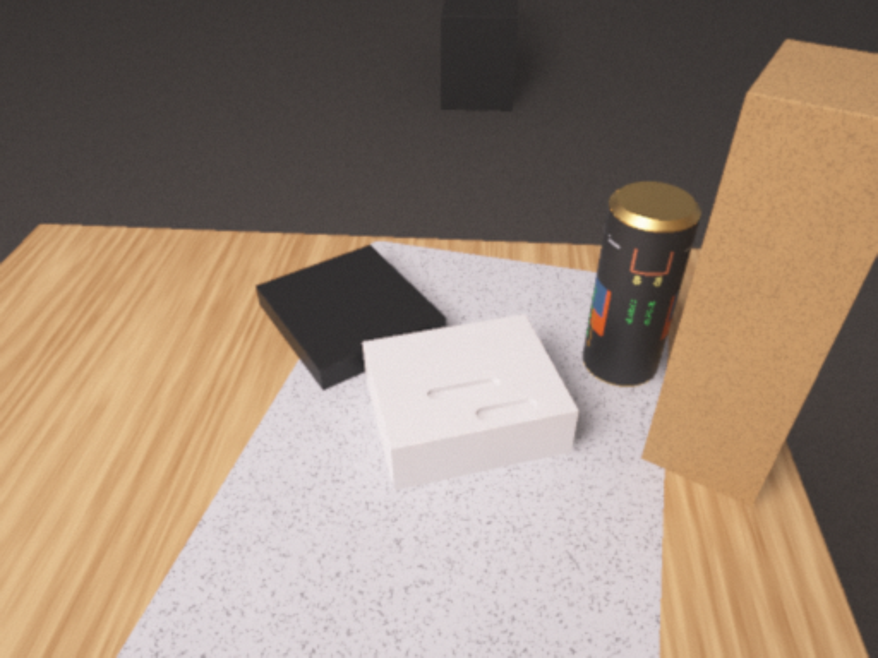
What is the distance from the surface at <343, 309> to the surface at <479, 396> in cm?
14.4
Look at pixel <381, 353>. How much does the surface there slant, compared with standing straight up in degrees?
90
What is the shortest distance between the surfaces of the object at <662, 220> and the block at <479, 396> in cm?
3.7
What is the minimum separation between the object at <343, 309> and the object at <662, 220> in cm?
10.0
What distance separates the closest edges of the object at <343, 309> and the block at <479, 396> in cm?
1.0
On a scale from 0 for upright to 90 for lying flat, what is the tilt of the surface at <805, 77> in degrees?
90
